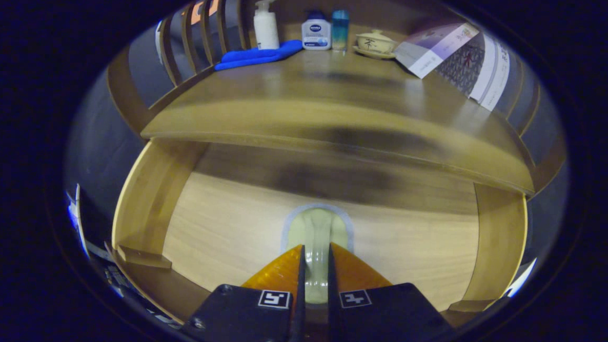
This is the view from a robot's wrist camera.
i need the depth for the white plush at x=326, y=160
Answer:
not in the image
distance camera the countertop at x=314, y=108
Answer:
0.123 m
